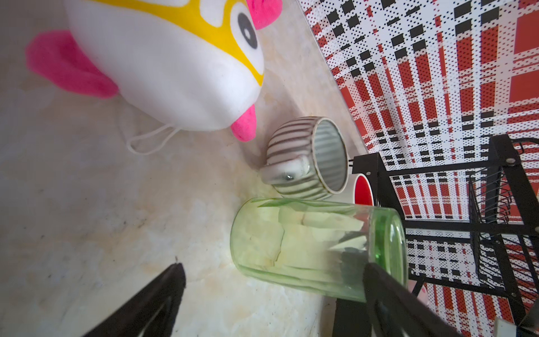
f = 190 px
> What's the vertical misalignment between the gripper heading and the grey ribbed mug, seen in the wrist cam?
Up by 0.3 cm.
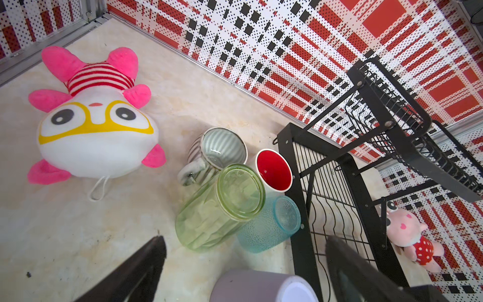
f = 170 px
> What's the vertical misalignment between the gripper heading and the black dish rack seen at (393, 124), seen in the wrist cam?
Up by 1.0 cm.
